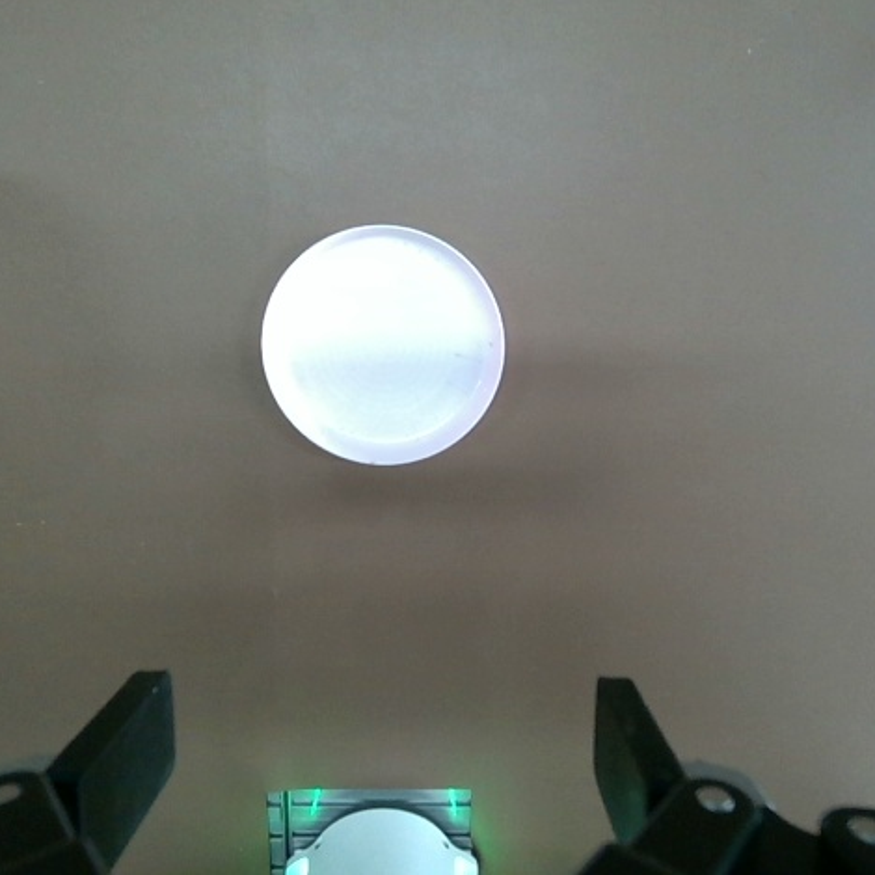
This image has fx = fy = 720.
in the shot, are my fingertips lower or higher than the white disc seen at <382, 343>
lower

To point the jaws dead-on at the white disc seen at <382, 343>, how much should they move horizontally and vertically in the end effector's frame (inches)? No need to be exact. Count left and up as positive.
[1, 3]

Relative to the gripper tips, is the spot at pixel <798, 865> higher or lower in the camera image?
lower

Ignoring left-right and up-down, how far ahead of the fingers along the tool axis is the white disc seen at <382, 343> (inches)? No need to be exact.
16

